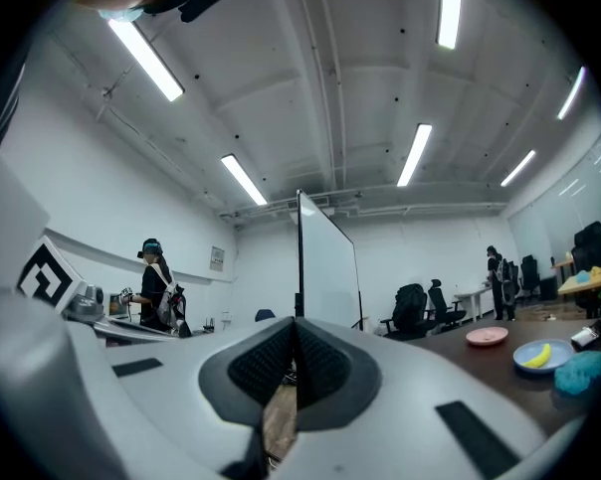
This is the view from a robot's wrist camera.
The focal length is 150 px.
Question: For the surface at <272, 238> and the surface at <211, 267>, whose distance to the camera is larger?
Answer: The surface at <272, 238> is the more distant one.

Question: For the surface at <309, 134> and the surface at <243, 211>, whose distance to the camera is larger?
Answer: The surface at <243, 211> is the more distant one.

Question: Report the point-to-point distance between the surface at <243, 211> and the surface at <372, 139>.
Answer: Around 3.11 meters.

